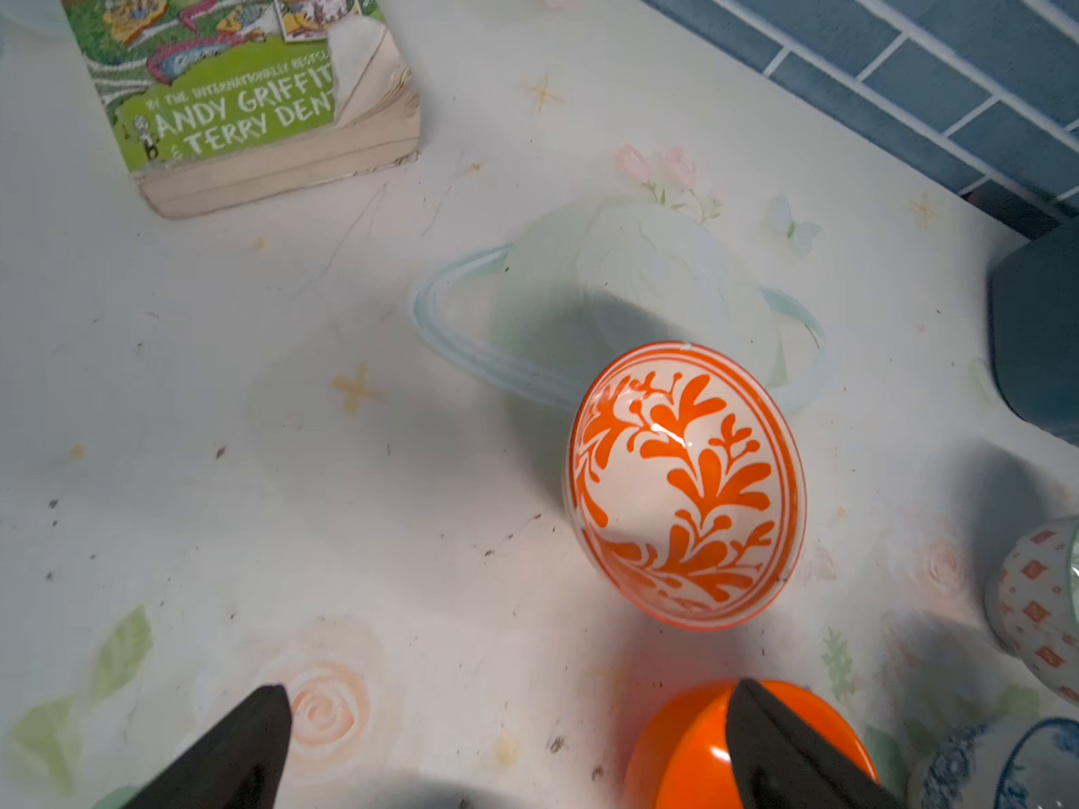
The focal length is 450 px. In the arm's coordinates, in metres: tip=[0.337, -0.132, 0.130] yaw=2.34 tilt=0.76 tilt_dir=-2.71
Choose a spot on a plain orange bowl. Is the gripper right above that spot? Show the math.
Plain orange bowl: pixel (673, 764)
Going straight down, the gripper lands at: (428, 613)
Error right in the picture ≈ 0.085 m
Error up in the picture ≈ -0.047 m
Picture right, in the arm's axes = (cos(yaw), sin(yaw)) = (cos(2.34), sin(2.34)) = (-0.696, 0.718)
Picture up, in the arm's axes = (-sin(yaw), cos(yaw)) = (-0.718, -0.696)
Move = error right × picture right + error up × picture up = 0.085 × (-0.696, 0.718) + (-0.047) × (-0.718, -0.696) = (-0.025, 0.094) m
New position = tip + move = (0.337, -0.132) + (-0.025, 0.094) = (0.312, -0.038) m
Length of the move = √((-0.025)² + 0.094²) = 0.097 m
Lined up (within 0.02 m)? 0.097 ≥ 0.02, so no
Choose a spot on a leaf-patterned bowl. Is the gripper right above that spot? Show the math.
Leaf-patterned bowl: pixel (684, 484)
Going straight down, the gripper lands at: (428, 613)
Error right in the picture ≈ 0.129 m
Error up in the picture ≈ 0.056 m
Picture right, in the arm's axes = (cos(yaw), sin(yaw)) = (cos(2.34), sin(2.34)) = (-0.696, 0.718)
Picture up, in the arm's axes = (-sin(yaw), cos(yaw)) = (-0.718, -0.696)
Move = error right × picture right + error up × picture up = 0.129 × (-0.696, 0.718) + 0.056 × (-0.718, -0.696) = (-0.130, 0.054) m
New position = tip + move = (0.337, -0.132) + (-0.130, 0.054) = (0.207, -0.078) m
Length of the move = √((-0.130)² + 0.054²) = 0.141 m
Lined up (within 0.02 m)? 0.141 ≥ 0.02, so no
